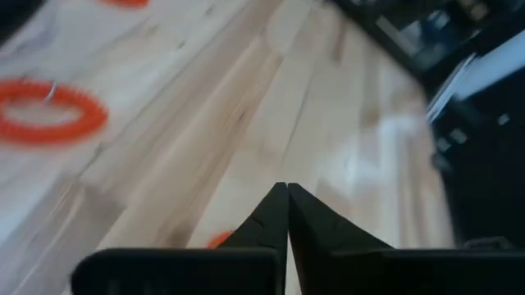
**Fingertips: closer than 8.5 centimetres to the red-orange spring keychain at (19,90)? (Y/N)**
N.

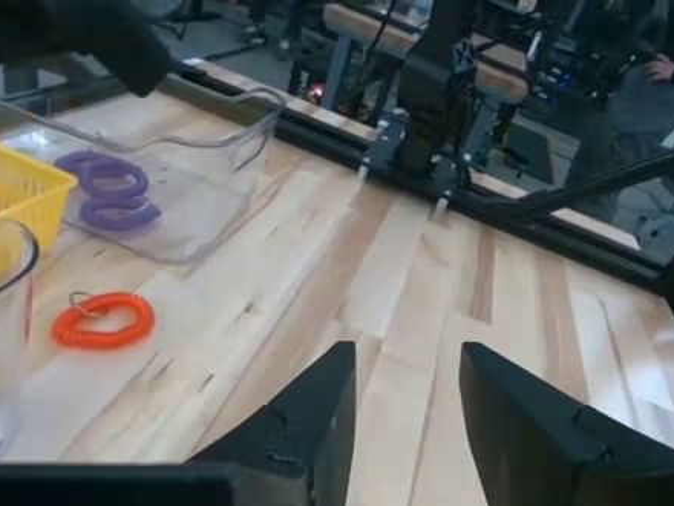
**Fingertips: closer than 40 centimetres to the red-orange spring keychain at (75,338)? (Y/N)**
Y.

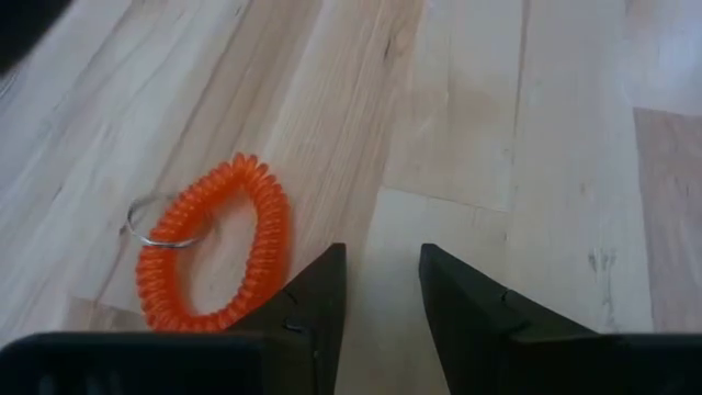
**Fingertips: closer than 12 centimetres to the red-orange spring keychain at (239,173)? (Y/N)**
Y.

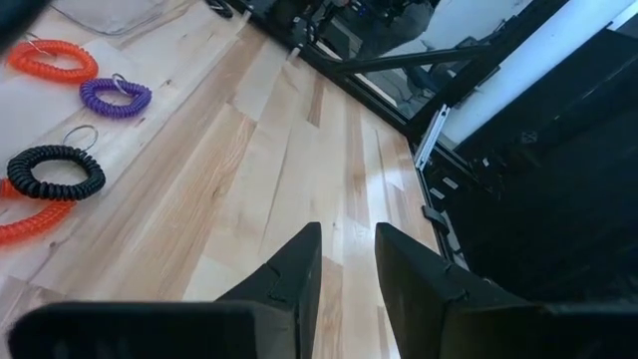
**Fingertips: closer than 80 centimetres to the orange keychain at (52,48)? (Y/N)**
Y.

